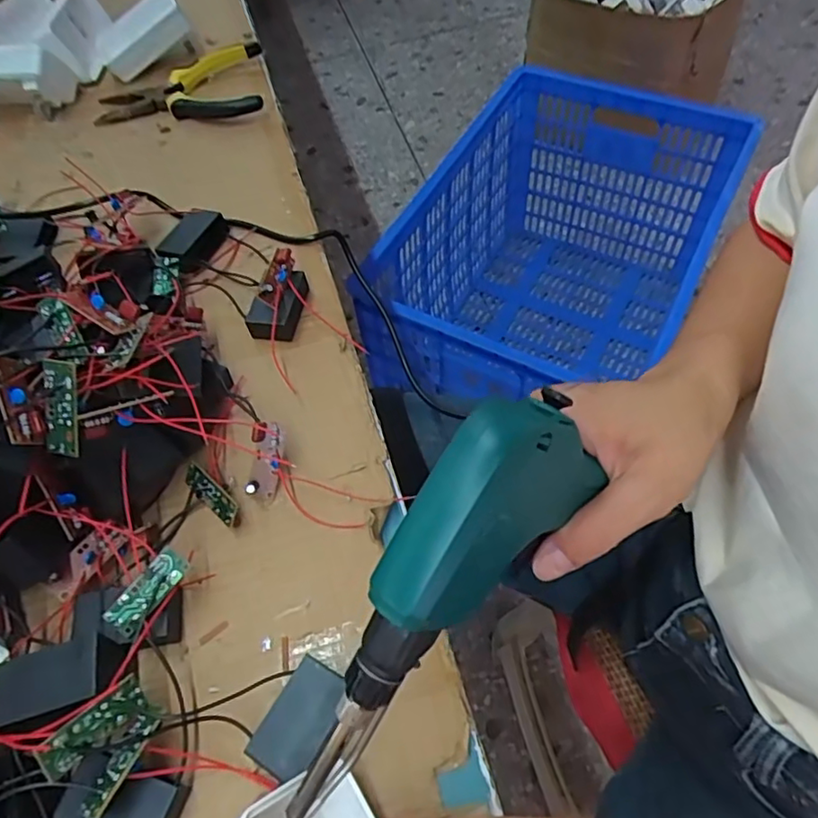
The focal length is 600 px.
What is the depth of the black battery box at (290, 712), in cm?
27.7
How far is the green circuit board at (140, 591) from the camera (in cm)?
29.6
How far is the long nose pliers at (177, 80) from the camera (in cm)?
55.1
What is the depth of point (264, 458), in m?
0.335
